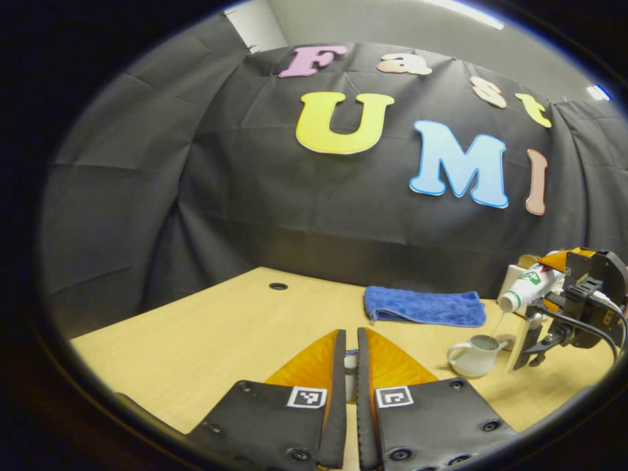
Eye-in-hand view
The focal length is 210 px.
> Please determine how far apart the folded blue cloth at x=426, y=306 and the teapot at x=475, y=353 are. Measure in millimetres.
300 mm
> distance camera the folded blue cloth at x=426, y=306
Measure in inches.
19.3 in
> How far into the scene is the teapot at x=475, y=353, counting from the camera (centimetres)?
19.9 cm
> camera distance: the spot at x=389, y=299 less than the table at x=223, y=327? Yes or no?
no
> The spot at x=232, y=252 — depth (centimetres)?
84.9 cm
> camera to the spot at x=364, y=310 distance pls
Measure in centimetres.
53.3 cm
